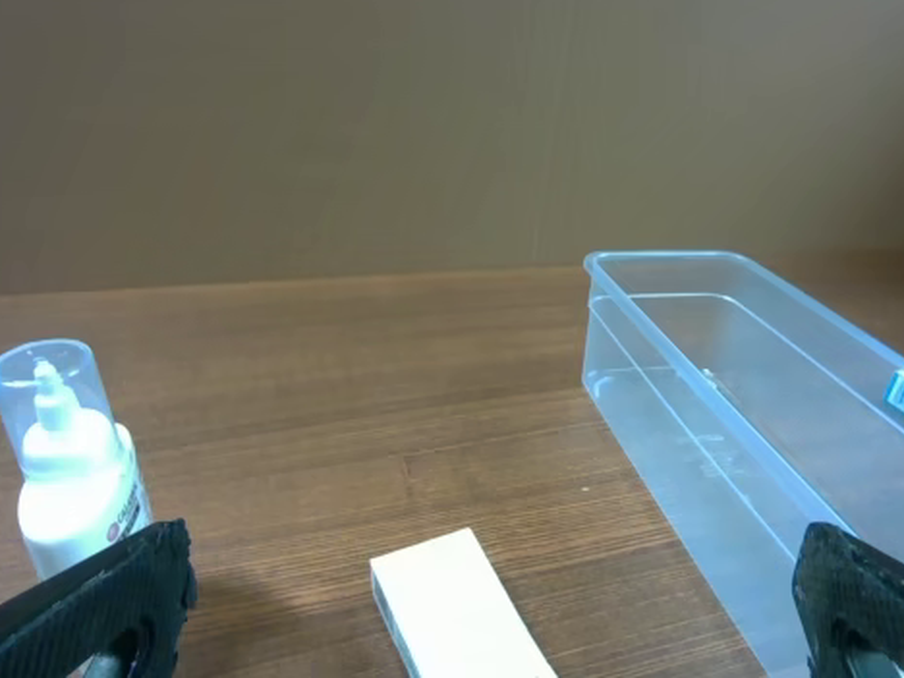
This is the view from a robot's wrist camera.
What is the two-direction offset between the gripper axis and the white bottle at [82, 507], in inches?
5.4 inches to the left, then 2.8 inches down
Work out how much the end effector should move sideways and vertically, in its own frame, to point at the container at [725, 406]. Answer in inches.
4.1 inches to the right, then 3.3 inches down
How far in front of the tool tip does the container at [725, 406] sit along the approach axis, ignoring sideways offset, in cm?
Around 17.1 centimetres
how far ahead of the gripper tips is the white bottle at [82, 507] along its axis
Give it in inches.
Around 3.5 inches
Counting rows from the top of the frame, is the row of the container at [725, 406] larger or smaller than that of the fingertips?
Smaller
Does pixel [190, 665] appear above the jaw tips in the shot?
No
